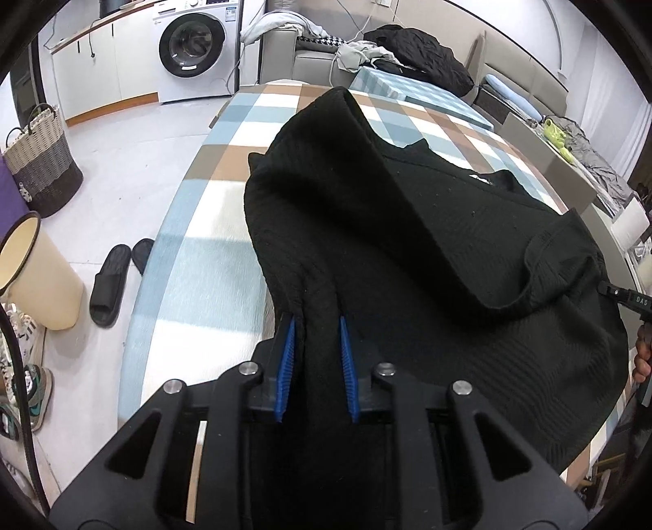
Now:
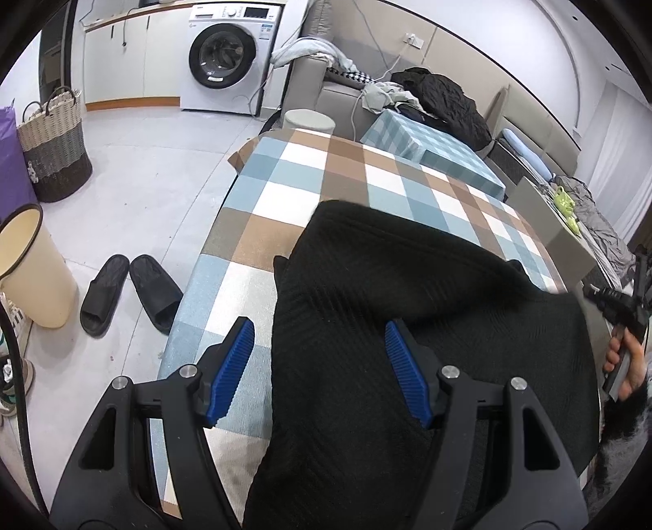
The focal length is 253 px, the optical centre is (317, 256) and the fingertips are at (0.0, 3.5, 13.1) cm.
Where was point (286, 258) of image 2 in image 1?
[261, 154]
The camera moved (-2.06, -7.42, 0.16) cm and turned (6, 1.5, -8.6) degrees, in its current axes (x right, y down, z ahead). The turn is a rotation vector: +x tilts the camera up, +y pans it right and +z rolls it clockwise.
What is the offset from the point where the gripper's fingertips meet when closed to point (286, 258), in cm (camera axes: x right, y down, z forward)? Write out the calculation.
Match in image 1: (261, 154)
Lens distortion: too large to triangulate
Depth by eye: about 24.9 cm
Right of the camera = (x - centre x) * depth / focal length = (286 - 317) * 24.9 / 253 = -3.1 cm
Down from the camera = (y - centre y) * depth / focal length = (258 - 256) * 24.9 / 253 = 0.2 cm
Offset = (right, down, depth) - fingertips = (-3.1, 0.2, 24.9) - (0.0, 3.5, 13.1) = (-3.1, -3.3, 11.8) cm
Would the fingertips close on that exact spot? no
